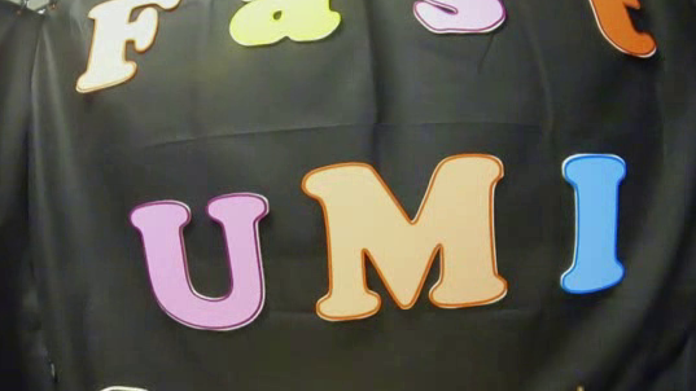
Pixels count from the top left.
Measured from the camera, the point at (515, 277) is 27.3 inches away.
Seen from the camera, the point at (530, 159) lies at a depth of 28.2 inches.
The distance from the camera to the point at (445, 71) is 29.2 inches.
